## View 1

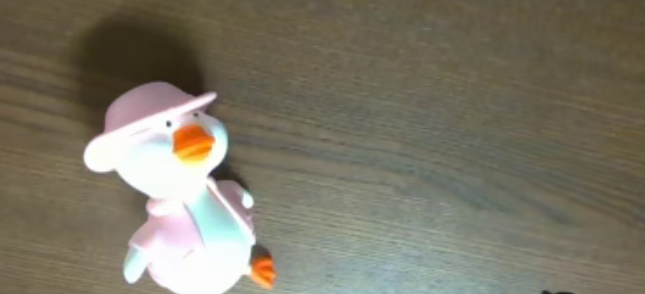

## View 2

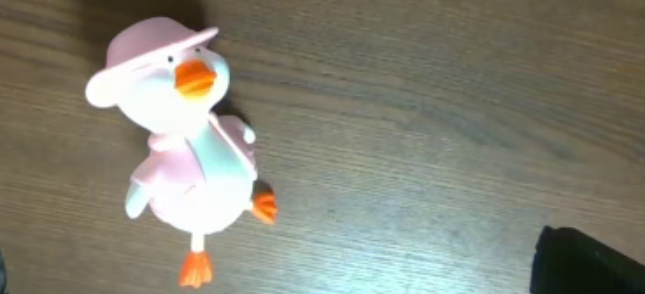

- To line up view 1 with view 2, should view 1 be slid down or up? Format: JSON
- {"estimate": "up"}
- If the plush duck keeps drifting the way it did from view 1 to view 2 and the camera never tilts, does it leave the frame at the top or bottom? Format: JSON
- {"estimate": "top"}
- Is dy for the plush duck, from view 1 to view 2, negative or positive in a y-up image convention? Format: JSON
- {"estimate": "positive"}
